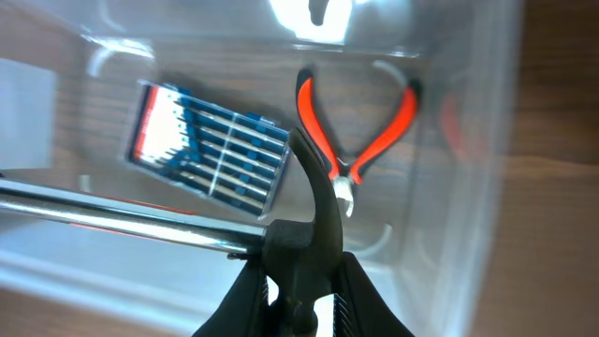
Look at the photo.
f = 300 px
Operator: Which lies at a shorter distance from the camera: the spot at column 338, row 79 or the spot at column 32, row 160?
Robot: The spot at column 338, row 79, it seems.
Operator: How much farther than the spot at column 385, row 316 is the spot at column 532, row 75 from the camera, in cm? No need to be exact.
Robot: It's 14 cm deeper.
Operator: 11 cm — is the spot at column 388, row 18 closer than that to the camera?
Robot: No
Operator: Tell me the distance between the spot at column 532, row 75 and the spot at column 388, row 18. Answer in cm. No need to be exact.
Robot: The distance is about 11 cm.
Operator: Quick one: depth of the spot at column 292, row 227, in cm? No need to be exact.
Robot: 9 cm from the camera.
